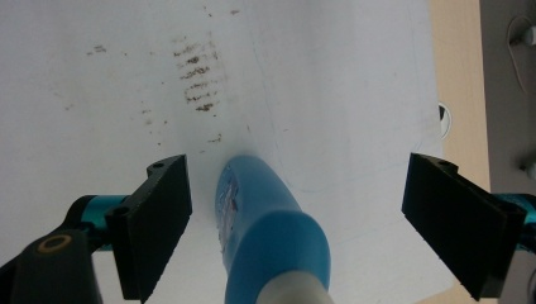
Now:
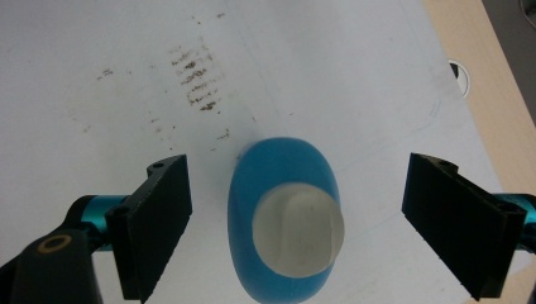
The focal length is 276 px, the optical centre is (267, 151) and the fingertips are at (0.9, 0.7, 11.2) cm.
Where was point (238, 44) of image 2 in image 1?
[247, 48]
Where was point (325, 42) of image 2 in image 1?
[333, 64]
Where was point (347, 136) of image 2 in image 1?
[333, 159]
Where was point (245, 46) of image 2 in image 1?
[254, 51]
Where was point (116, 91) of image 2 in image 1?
[108, 72]
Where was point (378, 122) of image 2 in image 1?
[365, 151]
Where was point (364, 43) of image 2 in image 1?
[369, 73]
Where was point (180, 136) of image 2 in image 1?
[170, 132]
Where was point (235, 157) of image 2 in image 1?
[223, 163]
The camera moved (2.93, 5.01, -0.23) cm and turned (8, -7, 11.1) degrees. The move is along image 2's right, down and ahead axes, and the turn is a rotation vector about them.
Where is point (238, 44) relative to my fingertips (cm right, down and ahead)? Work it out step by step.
In image 1: (247, 48)
Lens distortion: small
Corrected for the turn = (247, 48) rotated by (-8, 7, -11.1) degrees = (266, 92)
Parallax in y = 92 − 44 = 48 px
Pixels from centre = 92 − 151 = -59 px
Depth = (focal length × move down − pixels from centre × move ahead) ÷ parallax = (276 × 5.01 − (-59) × (-0.23)) ÷ 48 = (1382.76 − 13.57) ÷ 48 = 1369.19 ÷ 48 = 28.5 cm
Right of the camera = (x − centre x) × depth ÷ focal length = (238 − 267) × 28.5 ÷ 276 = -3.0 cm
Down from the camera = (y − centre y) × depth ÷ focal length = (44 − 151) × 28.5 ÷ 276 = -11.0 cm
From the fingertips = (right, down, depth) − fingertips = (-3.0, -11.0, 28.5) − (0.9, 0.7, 11.2) = (-3.9, -11.7, 17.3) cm
Is that point where the fingertips would close? no
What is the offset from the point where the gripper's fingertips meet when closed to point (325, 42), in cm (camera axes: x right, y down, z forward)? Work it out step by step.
In image 1: (333, 64)
Lens distortion: small
Corrected for the turn = (333, 64) rotated by (-8, 7, -11.1) degrees = (352, 88)
Parallax in y = 88 − 42 = 46 px
Pixels from centre = 88 − 151 = -63 px
Depth = (focal length × move down − pixels from centre × move ahead) ÷ parallax = (276 × 5.01 − (-63) × (-0.23)) ÷ 46 = (1382.76 − 14.49) ÷ 46 = 1368.27 ÷ 46 = 29.7 cm
Right of the camera = (x − centre x) × depth ÷ focal length = (325 − 267) × 29.7 ÷ 276 = 6.2 cm
Down from the camera = (y − centre y) × depth ÷ focal length = (42 − 151) × 29.7 ÷ 276 = -11.7 cm
From the fingertips = (right, down, depth) − fingertips = (6.2, -11.7, 29.7) − (0.9, 0.7, 11.2) = (5.3, -12.4, 18.5) cm
Is that point where the fingertips would close? no
